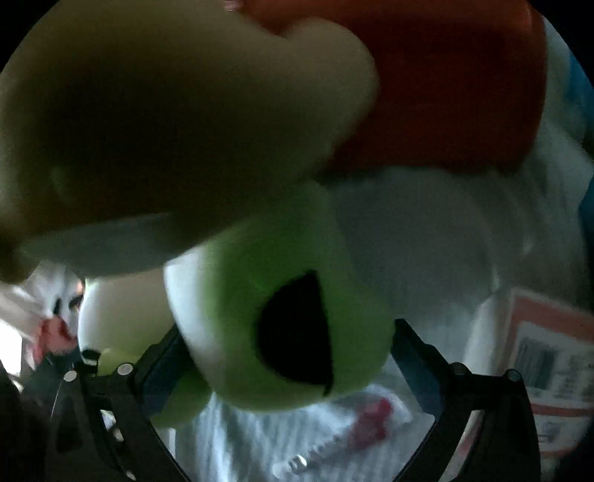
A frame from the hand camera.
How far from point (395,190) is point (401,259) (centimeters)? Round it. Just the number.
5

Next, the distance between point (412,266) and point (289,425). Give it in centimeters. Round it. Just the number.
12

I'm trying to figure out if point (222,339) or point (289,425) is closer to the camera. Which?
point (222,339)

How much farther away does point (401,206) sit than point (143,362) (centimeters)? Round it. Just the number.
8

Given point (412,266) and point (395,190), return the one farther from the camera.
point (395,190)

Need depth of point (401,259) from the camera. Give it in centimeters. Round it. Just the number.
13

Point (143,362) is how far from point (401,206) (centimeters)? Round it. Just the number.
17

